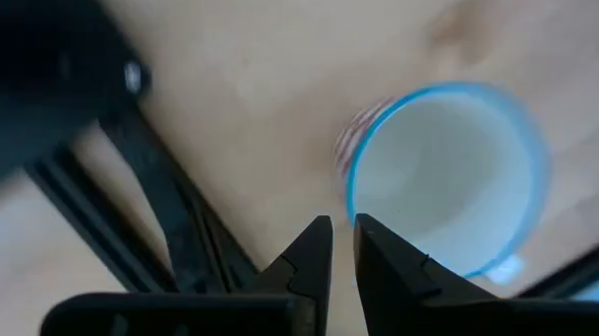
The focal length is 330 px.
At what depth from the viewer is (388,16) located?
236 mm

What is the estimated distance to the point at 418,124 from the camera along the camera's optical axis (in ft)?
0.796

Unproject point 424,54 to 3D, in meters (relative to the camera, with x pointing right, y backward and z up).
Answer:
(0.094, -0.244, 0.085)

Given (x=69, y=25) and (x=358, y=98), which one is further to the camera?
(x=358, y=98)

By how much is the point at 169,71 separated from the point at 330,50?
0.112m

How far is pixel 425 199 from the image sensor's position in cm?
25.5

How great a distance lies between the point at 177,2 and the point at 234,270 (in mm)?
190

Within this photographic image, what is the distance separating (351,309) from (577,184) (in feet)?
0.715

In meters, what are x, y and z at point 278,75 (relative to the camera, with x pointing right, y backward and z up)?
(-0.015, -0.234, 0.066)

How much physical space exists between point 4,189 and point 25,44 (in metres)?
0.114

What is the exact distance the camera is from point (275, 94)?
23.7 centimetres

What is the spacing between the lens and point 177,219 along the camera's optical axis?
0.225 m

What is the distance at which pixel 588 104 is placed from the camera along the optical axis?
0.258 metres

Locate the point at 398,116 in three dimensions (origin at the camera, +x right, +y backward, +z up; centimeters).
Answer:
(7.2, -23.9, 3.8)

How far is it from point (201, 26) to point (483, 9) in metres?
0.204

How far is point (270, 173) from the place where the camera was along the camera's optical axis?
0.247 metres

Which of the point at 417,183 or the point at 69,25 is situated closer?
the point at 69,25

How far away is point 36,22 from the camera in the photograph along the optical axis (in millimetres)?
186

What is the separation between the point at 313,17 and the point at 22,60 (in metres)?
0.170

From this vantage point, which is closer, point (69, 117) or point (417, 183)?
point (69, 117)

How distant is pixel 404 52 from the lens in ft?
0.796
